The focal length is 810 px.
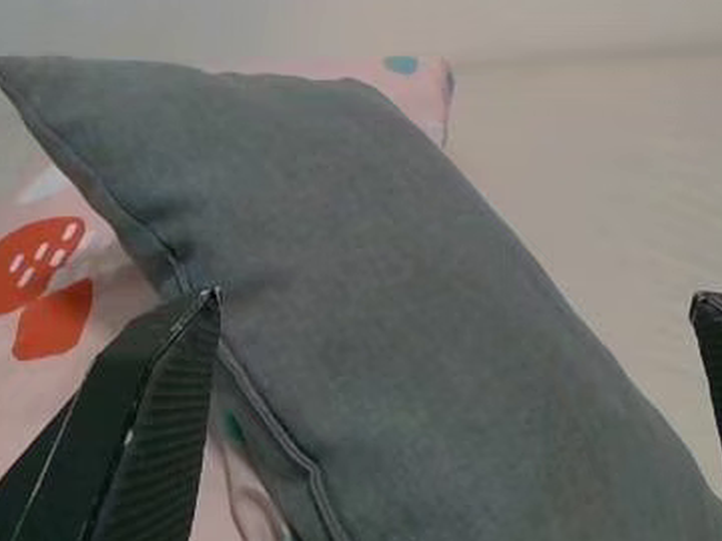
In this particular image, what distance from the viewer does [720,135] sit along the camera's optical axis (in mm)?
895

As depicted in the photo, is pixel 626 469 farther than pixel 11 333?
No

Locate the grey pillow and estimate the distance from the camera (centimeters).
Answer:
(372, 337), 34.5 centimeters

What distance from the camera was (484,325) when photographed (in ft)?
1.217

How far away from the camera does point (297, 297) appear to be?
344 mm

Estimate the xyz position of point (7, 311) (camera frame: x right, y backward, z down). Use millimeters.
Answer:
(-205, -474, 23)

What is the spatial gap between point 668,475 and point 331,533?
0.586 ft

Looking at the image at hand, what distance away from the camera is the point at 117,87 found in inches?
14.68

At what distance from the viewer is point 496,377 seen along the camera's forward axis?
0.358 metres

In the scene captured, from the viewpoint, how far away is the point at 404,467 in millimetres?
325

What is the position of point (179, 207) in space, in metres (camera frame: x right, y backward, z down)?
(-0.079, -0.349, -0.028)

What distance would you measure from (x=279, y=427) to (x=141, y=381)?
10.25 inches

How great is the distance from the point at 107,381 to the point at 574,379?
326 mm

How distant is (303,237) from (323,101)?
0.120 metres

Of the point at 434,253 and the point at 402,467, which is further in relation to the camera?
the point at 434,253

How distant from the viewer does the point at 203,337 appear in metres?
0.104

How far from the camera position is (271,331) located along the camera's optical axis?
339 millimetres

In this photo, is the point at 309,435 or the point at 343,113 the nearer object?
the point at 309,435
